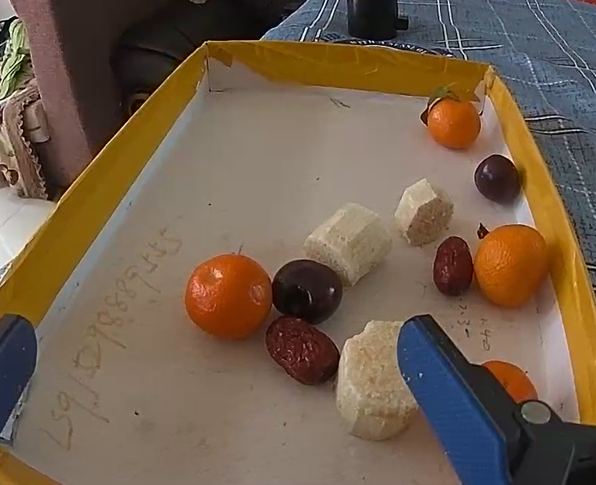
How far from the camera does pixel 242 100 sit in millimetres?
319

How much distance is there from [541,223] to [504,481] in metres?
0.166

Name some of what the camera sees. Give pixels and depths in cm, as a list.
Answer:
- yellow-rimmed tray [105, 181]: 21.3 cm

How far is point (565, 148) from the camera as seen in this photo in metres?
0.285

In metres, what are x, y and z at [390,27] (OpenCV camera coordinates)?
(0.109, -0.229, 0.435)

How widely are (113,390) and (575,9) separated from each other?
0.761 m

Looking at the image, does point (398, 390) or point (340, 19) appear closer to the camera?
point (398, 390)

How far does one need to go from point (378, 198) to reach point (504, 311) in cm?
9.5

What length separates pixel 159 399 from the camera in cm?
15.9

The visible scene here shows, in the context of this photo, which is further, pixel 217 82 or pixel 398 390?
pixel 217 82

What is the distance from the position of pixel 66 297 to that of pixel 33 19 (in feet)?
3.996

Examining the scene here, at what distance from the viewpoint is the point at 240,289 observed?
6.51 inches

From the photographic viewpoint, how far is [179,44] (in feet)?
3.915

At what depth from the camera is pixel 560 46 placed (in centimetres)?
42.7

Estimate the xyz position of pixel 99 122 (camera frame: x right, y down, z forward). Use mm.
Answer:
(-635, -383, 1273)

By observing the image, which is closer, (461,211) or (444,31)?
(461,211)

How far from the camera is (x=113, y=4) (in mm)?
1134

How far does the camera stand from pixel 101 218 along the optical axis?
0.699 feet
